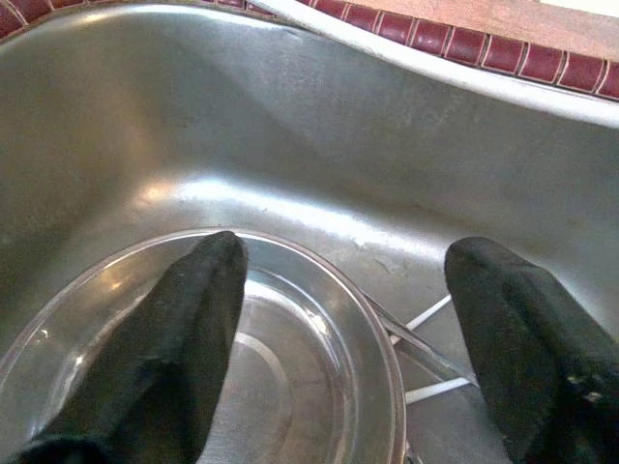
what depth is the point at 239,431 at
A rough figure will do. 18 cm.
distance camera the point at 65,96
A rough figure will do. 21 cm.
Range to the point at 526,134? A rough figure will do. 20 cm.
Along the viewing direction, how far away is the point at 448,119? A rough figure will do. 21 cm.
